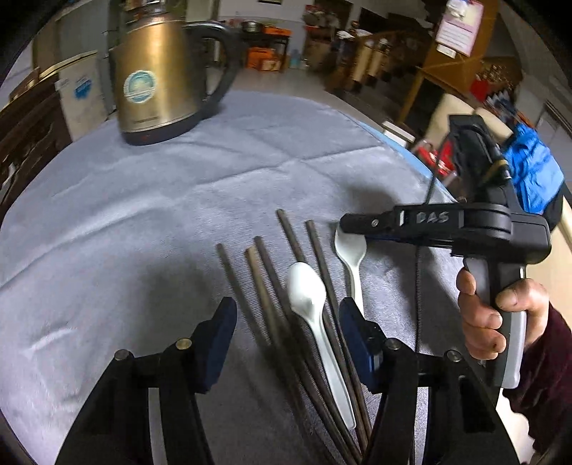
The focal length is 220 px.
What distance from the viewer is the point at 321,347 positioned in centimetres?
15.0

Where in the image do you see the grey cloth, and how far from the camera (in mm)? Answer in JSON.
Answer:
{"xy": [142, 197], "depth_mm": 203}

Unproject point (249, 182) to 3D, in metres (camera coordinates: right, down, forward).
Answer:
(-0.040, -0.071, 0.237)

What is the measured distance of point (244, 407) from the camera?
0.12 m

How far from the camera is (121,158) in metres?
0.24

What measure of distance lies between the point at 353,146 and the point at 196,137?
9.94 inches

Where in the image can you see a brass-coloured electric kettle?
[157,72]

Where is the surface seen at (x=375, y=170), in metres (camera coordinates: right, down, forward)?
(0.136, -0.114, 0.298)

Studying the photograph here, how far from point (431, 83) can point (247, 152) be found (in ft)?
7.06

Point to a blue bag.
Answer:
[532, 167]

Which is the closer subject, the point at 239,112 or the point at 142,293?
the point at 142,293

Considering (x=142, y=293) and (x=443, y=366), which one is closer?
(x=443, y=366)

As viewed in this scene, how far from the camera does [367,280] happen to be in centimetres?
18.9

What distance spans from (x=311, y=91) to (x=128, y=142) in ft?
9.55

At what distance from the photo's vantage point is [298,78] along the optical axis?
274.0cm

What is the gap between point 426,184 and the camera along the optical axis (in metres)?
0.31

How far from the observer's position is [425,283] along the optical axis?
198 mm

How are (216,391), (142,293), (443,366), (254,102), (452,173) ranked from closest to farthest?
(443,366)
(216,391)
(142,293)
(254,102)
(452,173)

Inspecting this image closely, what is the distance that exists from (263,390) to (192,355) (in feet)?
0.28

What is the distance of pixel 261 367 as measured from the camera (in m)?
0.14
